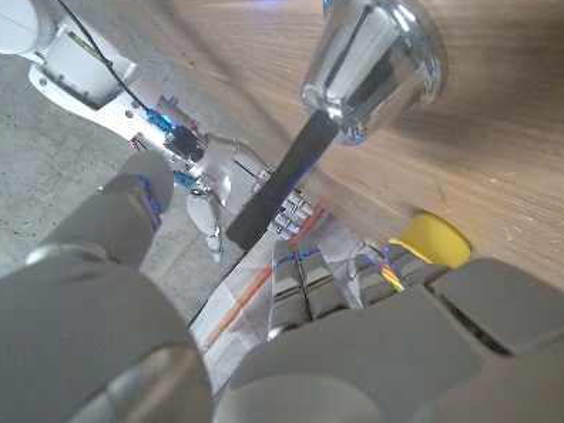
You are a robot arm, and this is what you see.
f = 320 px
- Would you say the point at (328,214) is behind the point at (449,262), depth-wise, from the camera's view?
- Yes.
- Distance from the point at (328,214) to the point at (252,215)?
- About 32.3 inches.
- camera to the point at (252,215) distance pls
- About 6.4 inches.
